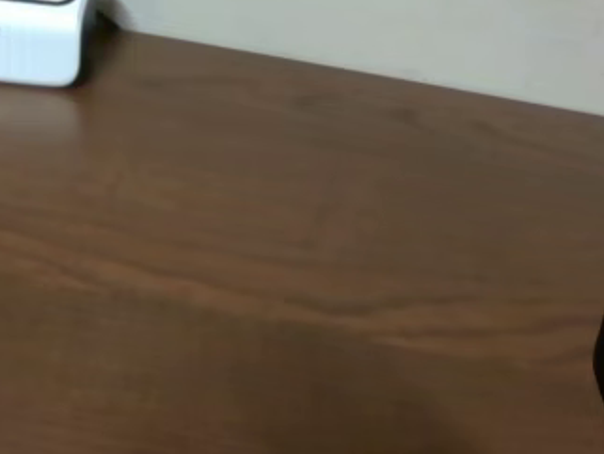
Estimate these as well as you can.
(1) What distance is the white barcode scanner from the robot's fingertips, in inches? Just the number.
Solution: 17
